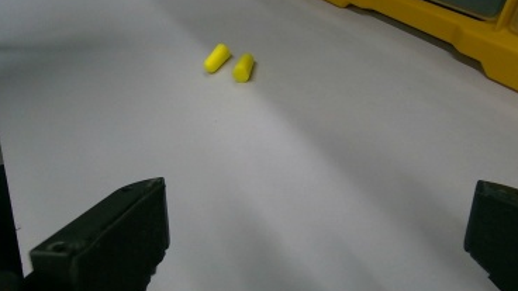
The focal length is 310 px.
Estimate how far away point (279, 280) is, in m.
0.138
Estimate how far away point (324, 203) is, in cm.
15.9
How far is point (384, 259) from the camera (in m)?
0.138
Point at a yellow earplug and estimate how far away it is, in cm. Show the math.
Location: (220, 55)
Endpoints: (205, 69), (227, 47)
Span in pixels = √((227 - 205)² + (69 - 47)²) = 31 px
Actual span ≈ 2.6 cm
Distance = focal length × actual span / span in pixels = 310 × 2.6 / 31 = 26.0 cm
